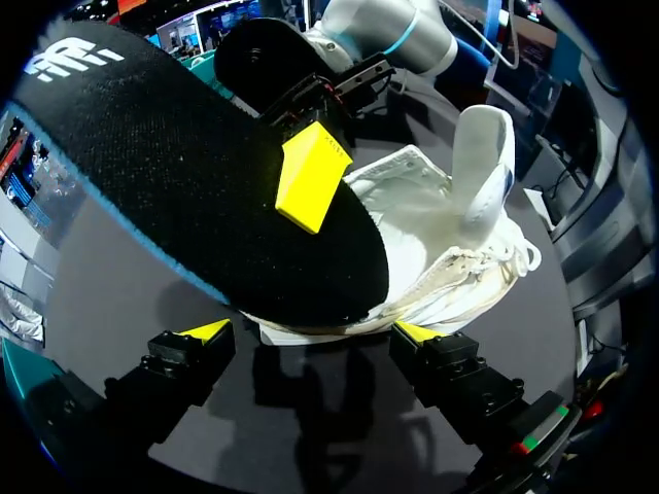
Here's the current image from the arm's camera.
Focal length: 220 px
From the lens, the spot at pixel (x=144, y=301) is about 7.2 in away.
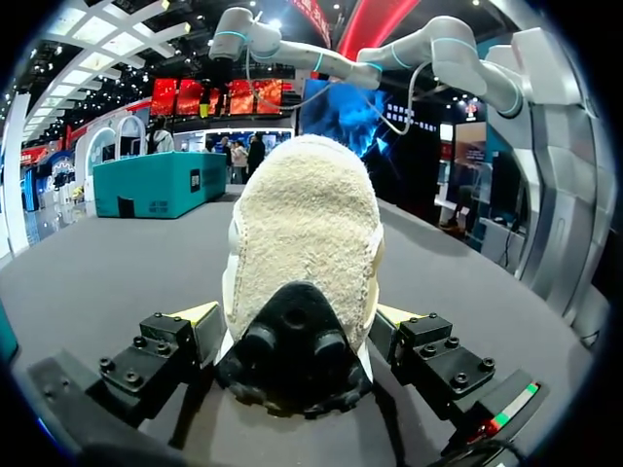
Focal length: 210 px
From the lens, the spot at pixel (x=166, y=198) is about 14.0 in away.
